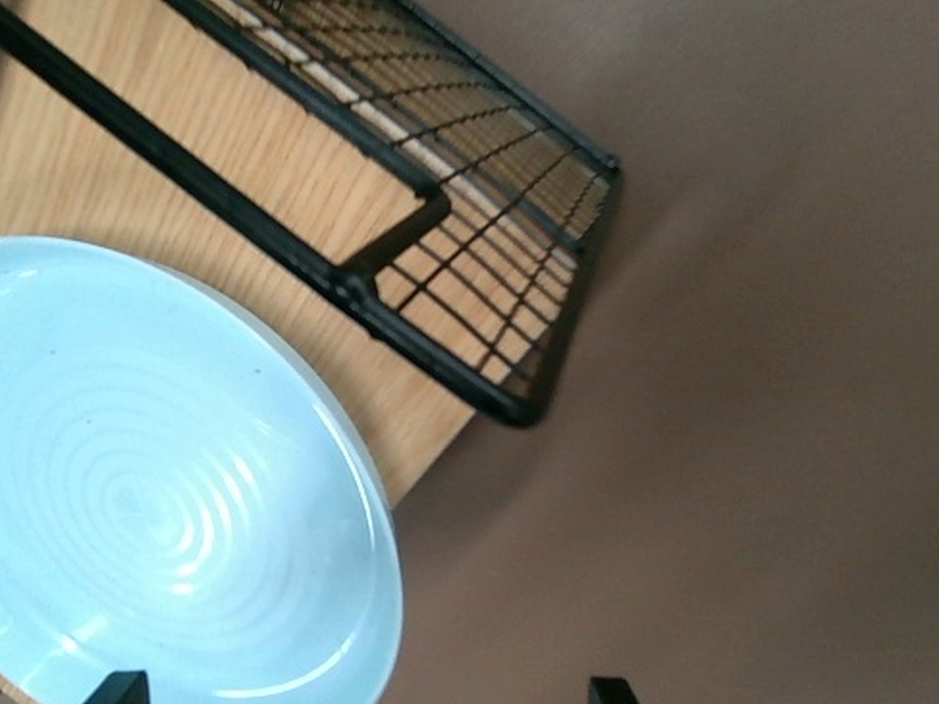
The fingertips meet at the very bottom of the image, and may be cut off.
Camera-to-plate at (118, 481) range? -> 9.1 in.
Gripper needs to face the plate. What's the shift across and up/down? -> Needs 3.3 in left and 1.3 in up to point at the plate.
